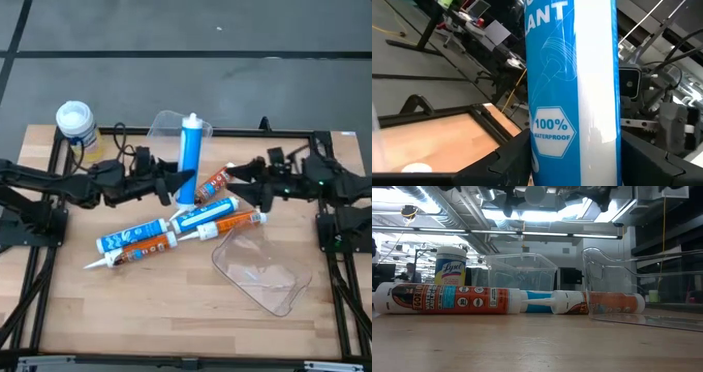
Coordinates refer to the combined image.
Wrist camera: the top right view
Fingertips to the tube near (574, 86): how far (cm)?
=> About 4.2 centimeters.
